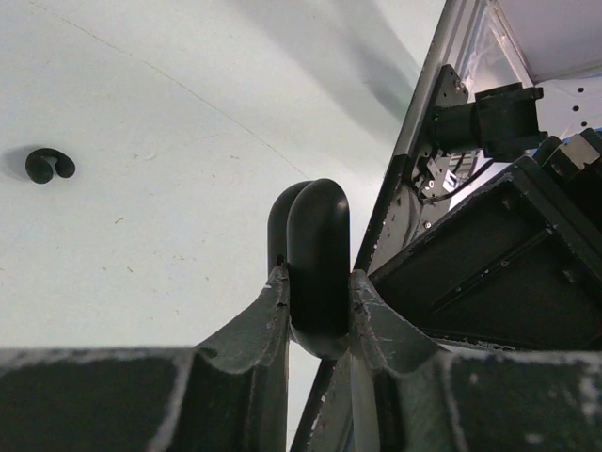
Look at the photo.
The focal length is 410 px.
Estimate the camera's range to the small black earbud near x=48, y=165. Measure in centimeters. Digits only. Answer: 27.2
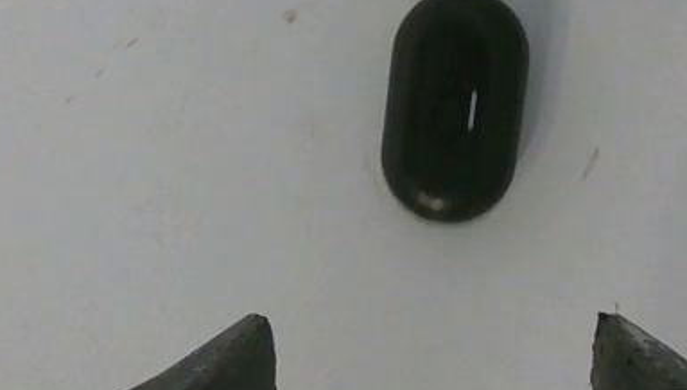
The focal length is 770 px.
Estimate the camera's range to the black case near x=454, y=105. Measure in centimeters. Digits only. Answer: 21.4
